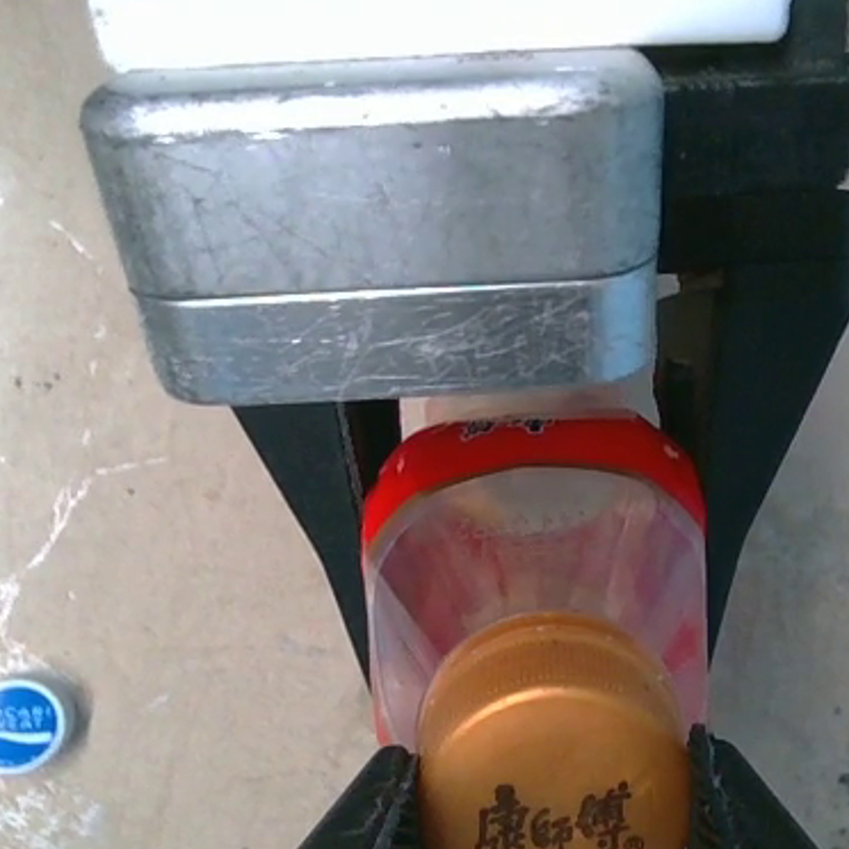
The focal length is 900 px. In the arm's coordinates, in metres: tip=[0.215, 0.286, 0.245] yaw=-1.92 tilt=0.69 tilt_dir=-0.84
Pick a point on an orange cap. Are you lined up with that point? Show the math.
Orange cap: at (555, 822)
Spot straight below the gripper: (557, 790)
Error right in the picture ≈ -0.002 m
Error up in the picture ≈ -0.002 m
Picture right, in the arm's axes = (cos(yaw), sin(yaw)) = (cos(-1.92), sin(-1.92)) = (-0.342, -0.940)
Picture up, in the arm's axes = (-sin(yaw), cos(yaw)) = (0.940, -0.342)
Move = error right × picture right + error up × picture up = -0.002 × (-0.342, -0.940) + (-0.002) × (0.940, -0.342) = (-0.001, 0.003) m
New position = tip + move = (0.215, 0.286) + (-0.001, 0.003) = (0.214, 0.289) m
Length of the move = √((-0.001)² + 0.003²) = 0.003 m
Lined up (within 0.02 m)? 0.003 < 0.02, so yes
